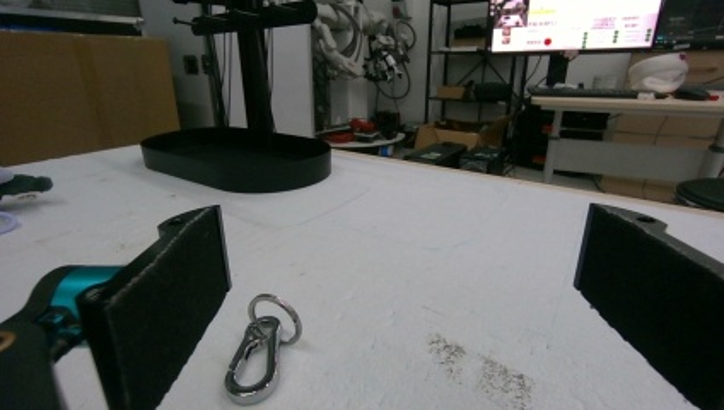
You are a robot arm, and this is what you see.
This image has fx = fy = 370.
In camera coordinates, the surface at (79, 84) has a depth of 167.8 centimetres.
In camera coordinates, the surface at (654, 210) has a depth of 34.0 centimetres.
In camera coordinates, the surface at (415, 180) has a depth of 43.1 centimetres.
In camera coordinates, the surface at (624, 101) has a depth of 120.9 centimetres.
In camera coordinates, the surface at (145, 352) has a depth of 6.2 centimetres.
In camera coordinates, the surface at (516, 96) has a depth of 291.9 centimetres.
